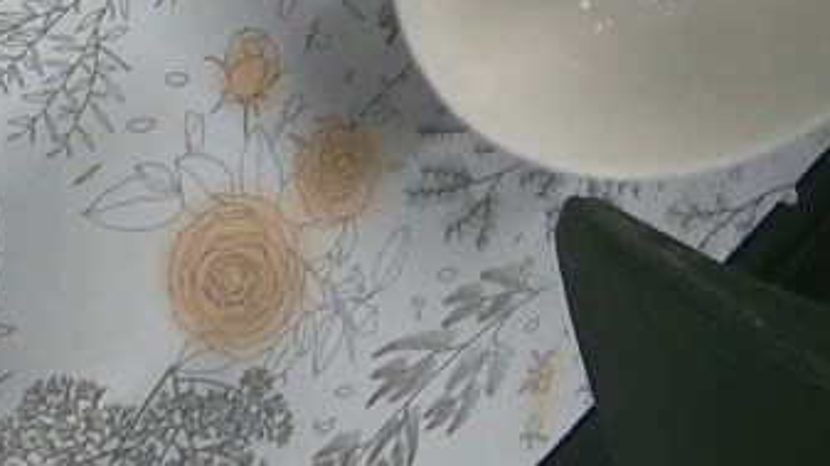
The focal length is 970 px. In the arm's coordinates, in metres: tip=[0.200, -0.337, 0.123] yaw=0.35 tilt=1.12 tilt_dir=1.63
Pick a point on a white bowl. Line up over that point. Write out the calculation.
White bowl: pixel (634, 1)
Where the gripper would land: (69, 235)
Gap right in the image ~ 0.121 m
Gap up in the image ~ 0.059 m
Image right, in the arm's axes = (cos(yaw), sin(yaw)) = (cos(0.35), sin(0.35)) = (0.939, 0.343)
Image up, in the arm's axes = (-sin(yaw), cos(yaw)) = (-0.343, 0.939)
Move = gap right * image right + gap up * image up = 0.121 * (0.939, 0.343) + 0.059 * (-0.343, 0.939) = (0.093, 0.097) m
Goal = tip + move = (0.200, -0.337) + (0.093, 0.097) = (0.293, -0.240) m
Distance to move = sqrt(0.093**2 + 0.097**2) = 0.134 m
Lined up before moving (within 0.02 m)? 0.134 >= 0.02, so no
